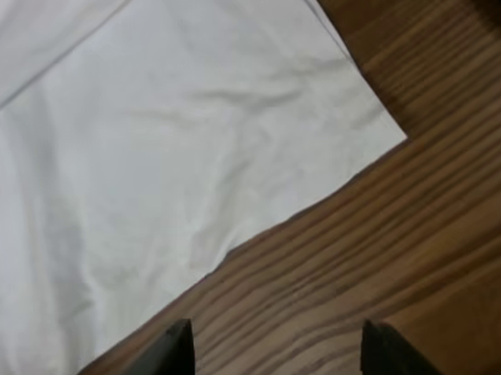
L/R of the fabric at column 202, row 121 w.r.t. gripper	Left
depth of the fabric at column 202, row 121	25.8 centimeters
